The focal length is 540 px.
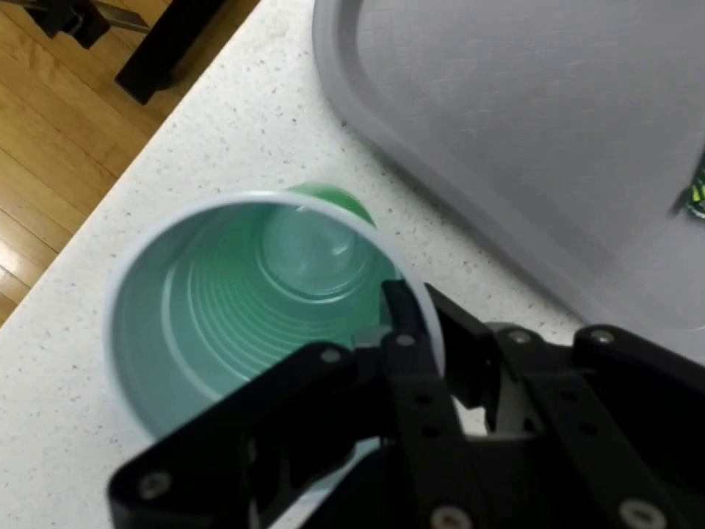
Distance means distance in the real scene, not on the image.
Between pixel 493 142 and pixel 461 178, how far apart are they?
25 millimetres

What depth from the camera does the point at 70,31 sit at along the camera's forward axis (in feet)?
1.02

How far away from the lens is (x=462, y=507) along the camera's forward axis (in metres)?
0.07

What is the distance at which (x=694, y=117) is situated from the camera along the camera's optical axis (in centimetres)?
27.6

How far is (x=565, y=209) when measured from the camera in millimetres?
290

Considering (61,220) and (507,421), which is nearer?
(507,421)

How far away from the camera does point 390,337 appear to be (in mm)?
126

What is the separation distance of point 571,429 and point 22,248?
1.35 metres

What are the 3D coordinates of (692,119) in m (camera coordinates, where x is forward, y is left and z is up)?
(0.276, -0.168, 0.072)

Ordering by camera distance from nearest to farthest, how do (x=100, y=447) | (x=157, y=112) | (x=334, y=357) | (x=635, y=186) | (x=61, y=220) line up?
1. (x=334, y=357)
2. (x=635, y=186)
3. (x=100, y=447)
4. (x=157, y=112)
5. (x=61, y=220)

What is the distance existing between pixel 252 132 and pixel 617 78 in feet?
0.59

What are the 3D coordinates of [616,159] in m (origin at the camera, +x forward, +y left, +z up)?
(0.282, -0.134, 0.053)

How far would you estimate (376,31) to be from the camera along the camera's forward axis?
0.26m

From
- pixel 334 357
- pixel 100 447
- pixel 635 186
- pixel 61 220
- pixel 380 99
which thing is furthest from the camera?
pixel 61 220

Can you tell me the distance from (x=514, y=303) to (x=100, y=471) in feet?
0.92

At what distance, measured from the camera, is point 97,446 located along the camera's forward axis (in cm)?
33.5

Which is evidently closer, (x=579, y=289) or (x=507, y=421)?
(x=507, y=421)

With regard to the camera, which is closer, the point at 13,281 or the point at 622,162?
the point at 622,162

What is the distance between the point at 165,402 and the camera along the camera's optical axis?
6.98 inches

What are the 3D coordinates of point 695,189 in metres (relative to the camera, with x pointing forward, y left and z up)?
(0.279, -0.171, 0.038)

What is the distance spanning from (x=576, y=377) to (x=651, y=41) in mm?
225

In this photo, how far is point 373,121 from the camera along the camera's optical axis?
0.26 metres

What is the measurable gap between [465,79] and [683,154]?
118mm
